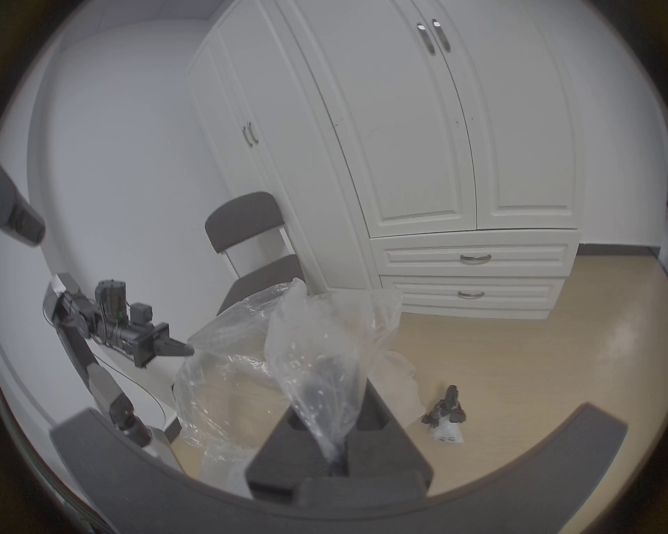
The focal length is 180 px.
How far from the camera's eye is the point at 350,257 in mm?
837

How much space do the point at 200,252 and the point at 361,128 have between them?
1135 mm

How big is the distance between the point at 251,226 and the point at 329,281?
0.509 meters

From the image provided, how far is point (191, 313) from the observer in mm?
959

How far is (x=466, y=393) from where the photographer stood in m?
0.461

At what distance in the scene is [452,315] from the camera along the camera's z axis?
29.33 inches

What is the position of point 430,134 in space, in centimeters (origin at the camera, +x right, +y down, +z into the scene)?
(27.8, -38.3, 40.7)

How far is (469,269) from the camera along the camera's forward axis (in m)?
0.570

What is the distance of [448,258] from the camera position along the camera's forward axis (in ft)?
1.946

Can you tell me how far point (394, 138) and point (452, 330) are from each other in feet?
2.601

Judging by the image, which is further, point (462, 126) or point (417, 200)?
point (417, 200)

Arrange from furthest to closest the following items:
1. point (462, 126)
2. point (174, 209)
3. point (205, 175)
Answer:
1. point (205, 175)
2. point (174, 209)
3. point (462, 126)

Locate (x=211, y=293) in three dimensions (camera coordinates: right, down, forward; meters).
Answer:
(-0.829, 0.178, 1.078)

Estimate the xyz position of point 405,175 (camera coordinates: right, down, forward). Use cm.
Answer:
(23.1, -29.5, 51.7)

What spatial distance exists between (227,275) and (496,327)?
158.6 cm

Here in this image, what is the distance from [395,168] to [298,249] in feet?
2.120

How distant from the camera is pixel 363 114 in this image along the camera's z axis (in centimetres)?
45.4

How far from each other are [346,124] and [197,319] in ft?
4.377

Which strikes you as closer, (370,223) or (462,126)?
(462,126)

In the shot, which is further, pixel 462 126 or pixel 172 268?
pixel 172 268

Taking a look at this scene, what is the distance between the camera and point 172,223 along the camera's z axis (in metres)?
0.827

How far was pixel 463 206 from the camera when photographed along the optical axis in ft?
1.573

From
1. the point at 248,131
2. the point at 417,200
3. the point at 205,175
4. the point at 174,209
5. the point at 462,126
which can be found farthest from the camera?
the point at 205,175
